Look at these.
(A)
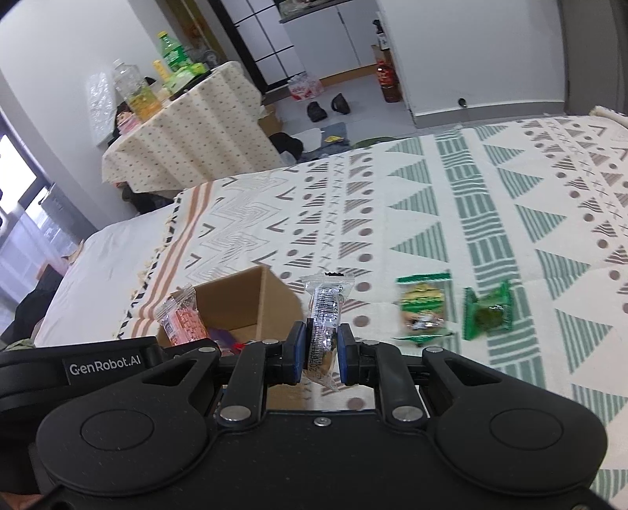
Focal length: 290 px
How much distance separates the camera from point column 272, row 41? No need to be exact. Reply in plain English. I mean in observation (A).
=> The z-distance from the camera to point column 272, row 41 is 2.48 meters.
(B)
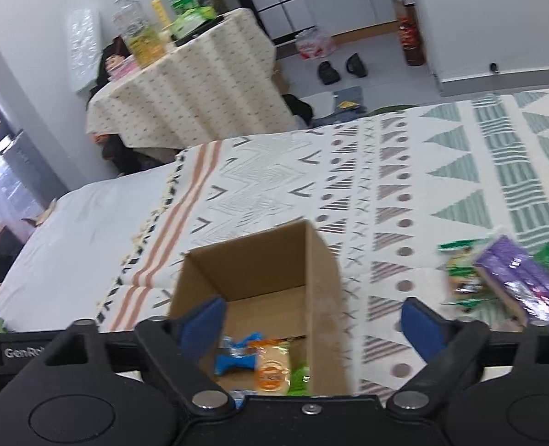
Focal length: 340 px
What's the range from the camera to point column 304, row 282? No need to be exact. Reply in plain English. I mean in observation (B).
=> The picture puts point column 304, row 282 at a depth of 0.40 meters.
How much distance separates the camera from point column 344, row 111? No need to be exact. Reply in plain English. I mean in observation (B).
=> The distance between the camera and point column 344, row 111 comes out to 1.64 meters.
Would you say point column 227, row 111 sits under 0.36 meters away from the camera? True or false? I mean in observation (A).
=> false
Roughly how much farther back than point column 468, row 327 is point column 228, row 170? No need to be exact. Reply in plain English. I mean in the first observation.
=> Subtracting the depth of point column 468, row 327 from that of point column 228, row 170 gives 0.57 meters.
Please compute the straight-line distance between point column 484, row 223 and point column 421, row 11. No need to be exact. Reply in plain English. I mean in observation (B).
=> Measured in 3D, the distance from point column 484, row 223 to point column 421, row 11 is 1.40 meters.
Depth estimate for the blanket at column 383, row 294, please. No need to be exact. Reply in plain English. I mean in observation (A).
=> The distance from the camera to the blanket at column 383, row 294 is 0.34 meters.
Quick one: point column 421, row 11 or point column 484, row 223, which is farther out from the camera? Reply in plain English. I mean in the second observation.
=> For point column 484, row 223 versus point column 421, row 11, the deeper object is point column 421, row 11.
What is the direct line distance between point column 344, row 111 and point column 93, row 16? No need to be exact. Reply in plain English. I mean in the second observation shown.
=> The distance separating point column 344, row 111 and point column 93, row 16 is roughly 1.47 meters.
